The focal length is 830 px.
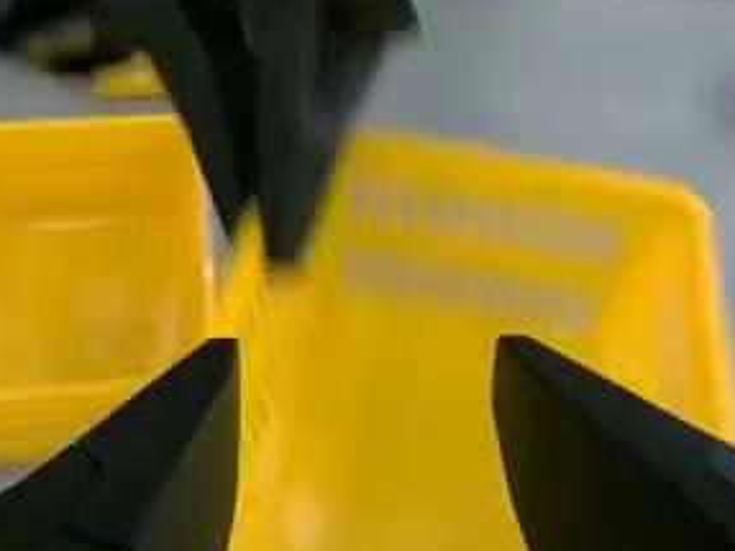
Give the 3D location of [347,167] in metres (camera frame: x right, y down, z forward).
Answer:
(-0.006, -0.030, 0.233)

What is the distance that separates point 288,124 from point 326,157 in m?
0.016

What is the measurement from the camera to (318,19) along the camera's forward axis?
0.658 feet

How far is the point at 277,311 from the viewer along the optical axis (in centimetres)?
23.1

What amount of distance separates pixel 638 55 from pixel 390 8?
1.433 ft

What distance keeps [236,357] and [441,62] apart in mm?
493

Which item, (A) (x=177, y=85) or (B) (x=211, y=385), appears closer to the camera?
(B) (x=211, y=385)

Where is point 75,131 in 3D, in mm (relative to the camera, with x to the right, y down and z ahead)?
(-137, -67, 383)

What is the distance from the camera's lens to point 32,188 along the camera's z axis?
0.401m

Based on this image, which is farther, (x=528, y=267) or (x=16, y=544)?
(x=528, y=267)

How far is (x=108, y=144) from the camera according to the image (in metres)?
0.392

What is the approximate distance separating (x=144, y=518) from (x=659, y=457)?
4.3 cm

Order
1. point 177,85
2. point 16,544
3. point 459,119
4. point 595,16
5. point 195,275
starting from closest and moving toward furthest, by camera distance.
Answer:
1. point 16,544
2. point 177,85
3. point 195,275
4. point 459,119
5. point 595,16

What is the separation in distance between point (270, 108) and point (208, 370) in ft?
0.382

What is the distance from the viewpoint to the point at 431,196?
0.236 meters

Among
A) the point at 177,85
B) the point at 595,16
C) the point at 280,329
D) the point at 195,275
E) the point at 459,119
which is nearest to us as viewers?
the point at 177,85

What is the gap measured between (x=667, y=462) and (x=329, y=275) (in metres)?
0.186

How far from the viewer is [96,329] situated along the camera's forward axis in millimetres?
388

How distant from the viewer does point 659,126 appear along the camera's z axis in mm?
550

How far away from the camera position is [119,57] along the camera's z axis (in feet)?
0.741

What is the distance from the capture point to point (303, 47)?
19.7 cm

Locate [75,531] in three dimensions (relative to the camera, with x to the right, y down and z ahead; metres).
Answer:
(-0.022, 0.019, 0.061)

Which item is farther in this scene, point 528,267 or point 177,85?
point 528,267
